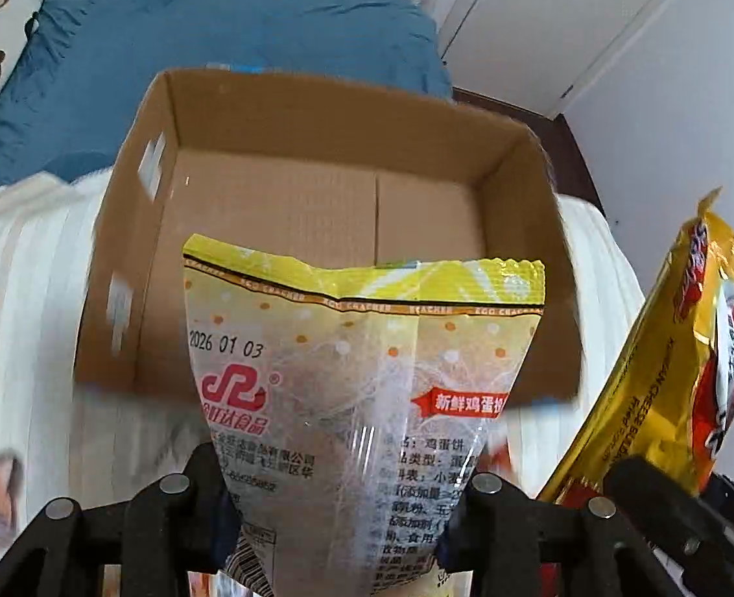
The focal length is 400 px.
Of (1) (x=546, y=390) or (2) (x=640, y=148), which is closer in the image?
(1) (x=546, y=390)

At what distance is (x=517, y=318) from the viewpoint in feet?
0.27

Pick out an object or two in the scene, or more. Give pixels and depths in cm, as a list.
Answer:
- bed (0, 278): 24.6 cm
- blue blanket (221, 38): 86.5 cm
- cardboard box (325, 174): 37.5 cm
- yellow cracker bag (364, 382): 7.8 cm

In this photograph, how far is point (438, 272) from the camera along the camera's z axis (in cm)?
8.2

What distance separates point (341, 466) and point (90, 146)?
36.20 inches

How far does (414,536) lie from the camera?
0.08 meters

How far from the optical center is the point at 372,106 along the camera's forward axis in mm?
310

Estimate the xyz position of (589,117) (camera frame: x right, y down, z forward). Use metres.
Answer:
(1.269, -1.010, 1.821)

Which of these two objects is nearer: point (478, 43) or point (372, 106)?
point (372, 106)

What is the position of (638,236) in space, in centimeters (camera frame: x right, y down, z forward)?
(135.8, -30.9, 163.2)

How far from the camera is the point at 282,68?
0.86 metres

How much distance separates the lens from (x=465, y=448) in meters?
0.08

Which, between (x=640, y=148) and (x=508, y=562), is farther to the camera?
(x=640, y=148)

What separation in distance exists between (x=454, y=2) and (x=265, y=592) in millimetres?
1894

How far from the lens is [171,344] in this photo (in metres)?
0.30

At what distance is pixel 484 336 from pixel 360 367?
0.087 feet

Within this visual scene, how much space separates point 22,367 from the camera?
0.785ft

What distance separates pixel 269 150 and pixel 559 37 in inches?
76.80
